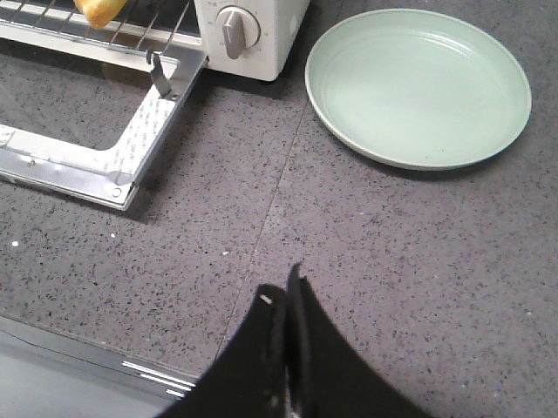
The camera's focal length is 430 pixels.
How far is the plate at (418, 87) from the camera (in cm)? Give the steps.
Physical size: about 19.5 cm
Edge pixels: (306, 89), (530, 89)
Apparent size = 530 - 306 = 224 px
Distance = focal length * physical size / apparent size = 430 * 19.5 / 224 = 37.4 cm
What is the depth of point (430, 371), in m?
0.28
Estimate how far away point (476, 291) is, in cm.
31.1
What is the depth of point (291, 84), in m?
0.42
